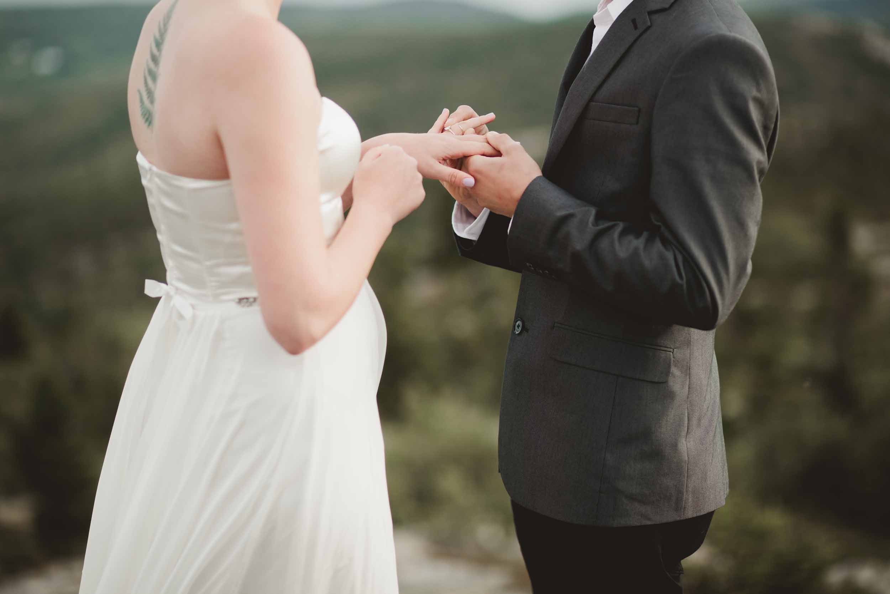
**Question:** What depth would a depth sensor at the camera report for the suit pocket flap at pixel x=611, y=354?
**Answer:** 4.2 feet

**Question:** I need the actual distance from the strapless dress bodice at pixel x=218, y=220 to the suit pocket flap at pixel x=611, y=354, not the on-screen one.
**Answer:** 1.7 feet

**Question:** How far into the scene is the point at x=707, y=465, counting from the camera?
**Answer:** 4.3 feet

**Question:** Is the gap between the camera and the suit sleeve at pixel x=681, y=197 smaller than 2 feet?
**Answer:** no

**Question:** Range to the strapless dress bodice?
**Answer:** 3.7 feet

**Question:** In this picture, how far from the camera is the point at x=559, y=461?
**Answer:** 4.3 feet

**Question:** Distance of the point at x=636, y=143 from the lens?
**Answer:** 4.0 feet

